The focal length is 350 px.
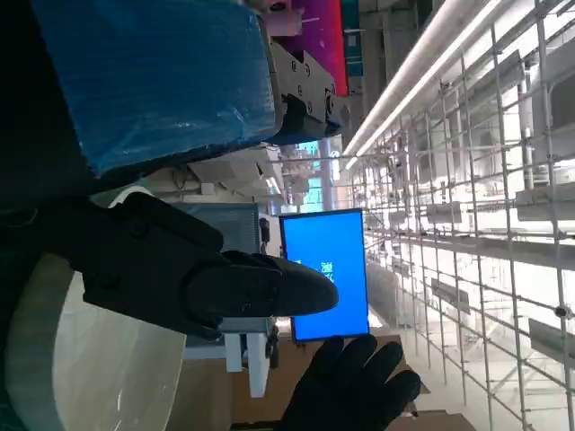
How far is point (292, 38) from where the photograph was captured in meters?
2.062

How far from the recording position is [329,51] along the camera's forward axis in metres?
2.183

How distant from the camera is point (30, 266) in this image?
0.855ft

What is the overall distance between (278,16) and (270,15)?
3.5 cm

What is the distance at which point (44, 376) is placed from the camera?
0.212 m

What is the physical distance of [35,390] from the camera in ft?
0.697

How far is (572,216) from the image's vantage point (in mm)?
2752

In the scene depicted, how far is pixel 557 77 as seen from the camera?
109.66 inches

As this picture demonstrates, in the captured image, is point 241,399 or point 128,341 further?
point 241,399

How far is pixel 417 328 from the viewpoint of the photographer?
5198mm

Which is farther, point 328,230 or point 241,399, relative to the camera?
point 241,399

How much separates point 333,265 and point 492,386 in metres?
3.481

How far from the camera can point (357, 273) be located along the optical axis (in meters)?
1.665

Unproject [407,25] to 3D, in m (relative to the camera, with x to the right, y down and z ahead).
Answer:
(1.832, -2.908, 5.280)

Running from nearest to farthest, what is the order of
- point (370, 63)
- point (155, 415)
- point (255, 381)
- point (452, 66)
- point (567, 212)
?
point (155, 415)
point (255, 381)
point (567, 212)
point (452, 66)
point (370, 63)

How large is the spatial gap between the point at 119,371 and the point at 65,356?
97 millimetres

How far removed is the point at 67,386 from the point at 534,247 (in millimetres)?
3718

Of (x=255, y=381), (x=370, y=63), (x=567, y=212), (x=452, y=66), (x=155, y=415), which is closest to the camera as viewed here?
(x=155, y=415)

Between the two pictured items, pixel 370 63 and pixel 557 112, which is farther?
pixel 370 63

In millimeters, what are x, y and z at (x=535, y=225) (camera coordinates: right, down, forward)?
(2258, 72, 3155)

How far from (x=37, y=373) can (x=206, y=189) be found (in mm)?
1265

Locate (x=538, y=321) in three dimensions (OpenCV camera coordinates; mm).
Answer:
(2338, 957, 3230)

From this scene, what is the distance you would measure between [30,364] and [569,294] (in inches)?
145.90
